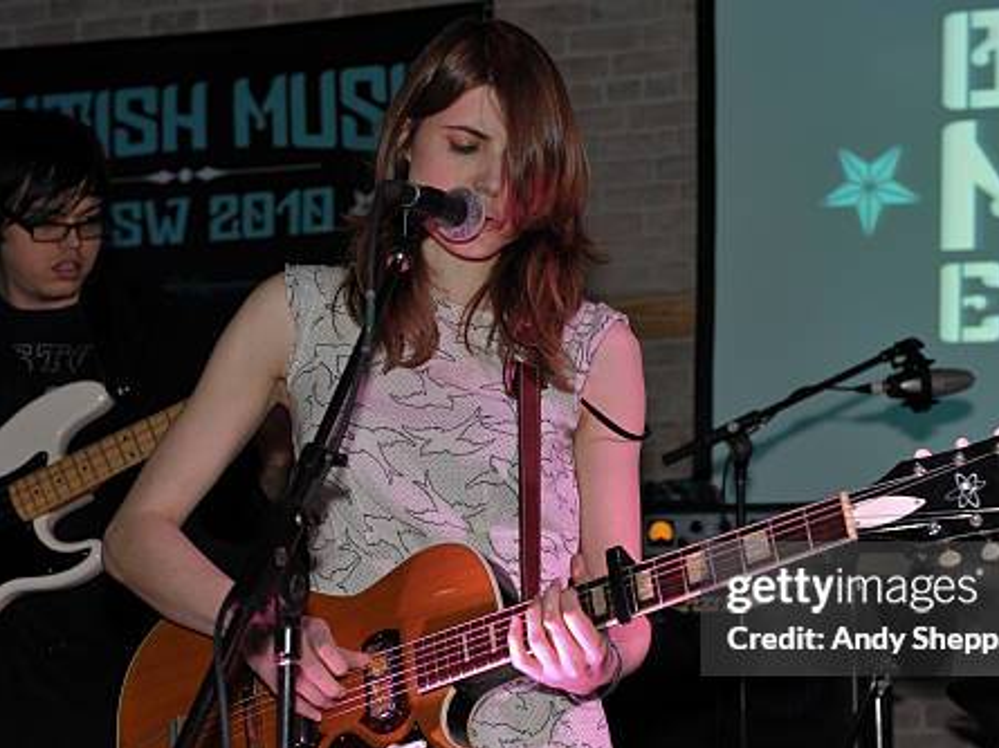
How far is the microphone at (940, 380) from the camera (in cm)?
493.0
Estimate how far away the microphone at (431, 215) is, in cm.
235.0
